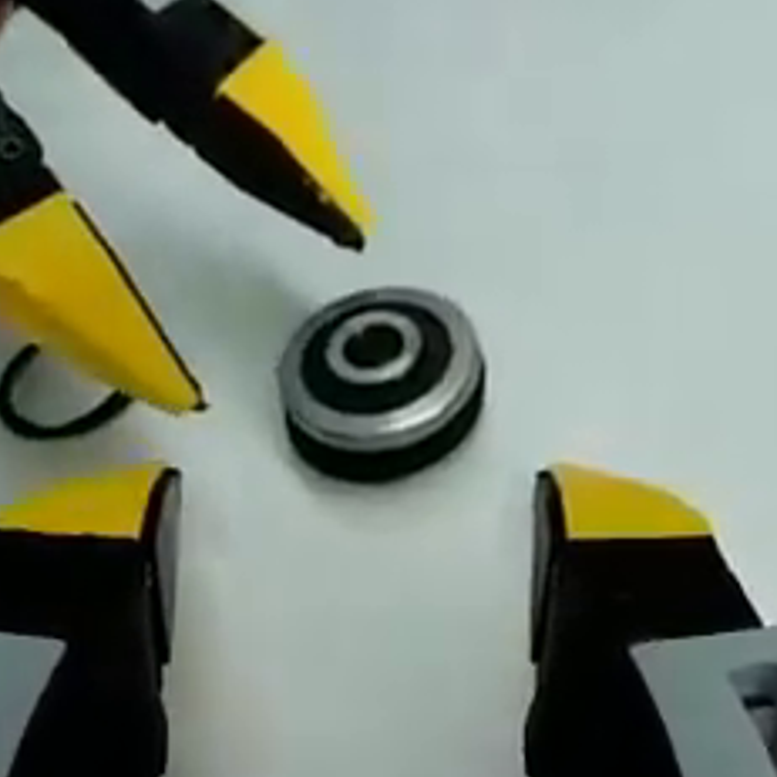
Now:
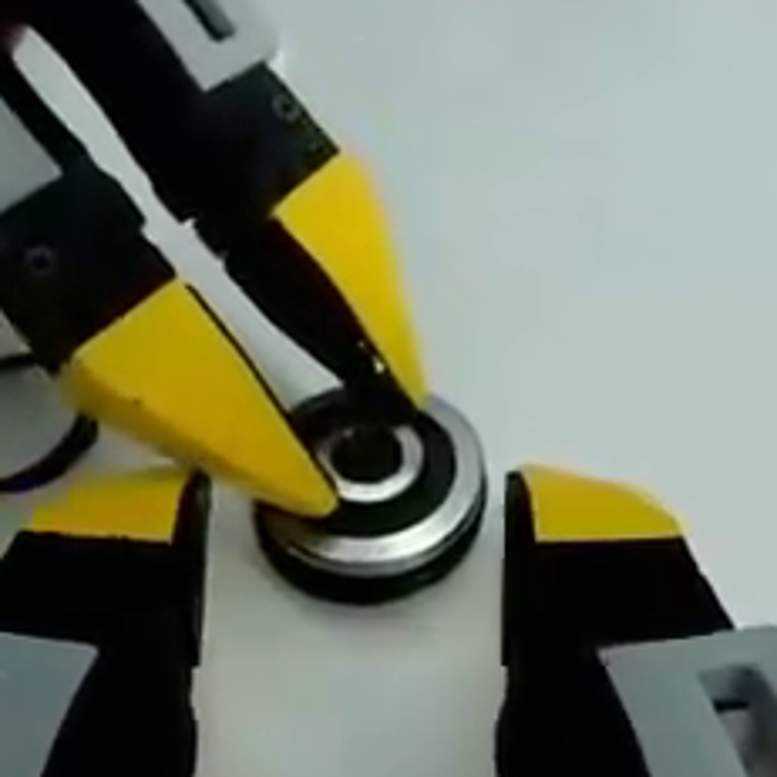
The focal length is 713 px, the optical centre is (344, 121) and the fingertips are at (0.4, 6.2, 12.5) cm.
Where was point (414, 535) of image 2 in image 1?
[416, 409]
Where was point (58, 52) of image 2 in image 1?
[40, 16]
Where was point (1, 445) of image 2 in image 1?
[60, 399]
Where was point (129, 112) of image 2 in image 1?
[103, 53]
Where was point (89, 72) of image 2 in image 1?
[66, 28]
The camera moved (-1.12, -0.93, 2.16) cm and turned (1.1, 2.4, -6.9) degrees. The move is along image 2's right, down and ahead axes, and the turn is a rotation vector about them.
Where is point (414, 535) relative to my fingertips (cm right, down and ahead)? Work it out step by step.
In image 1: (416, 409)
Lens distortion: too large to triangulate
Depth by eye ≈ 10.2 cm
Right of the camera ≈ 1.1 cm
Down from the camera ≈ 6.8 cm
Offset = (right, down, depth) - fingertips = (1.1, 6.8, 10.2) - (0.4, 6.2, 12.5) = (0.7, 0.6, -2.3) cm
Between the fingers? yes
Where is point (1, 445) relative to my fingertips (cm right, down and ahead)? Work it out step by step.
In image 1: (60, 399)
Lens distortion: too large to triangulate
Depth by eye ≈ 13.9 cm
Right of the camera ≈ -7.9 cm
Down from the camera ≈ 7.5 cm
Offset = (right, down, depth) - fingertips = (-7.9, 7.5, 13.9) - (0.4, 6.2, 12.5) = (-8.3, 1.3, 1.4) cm
Between the fingers? no
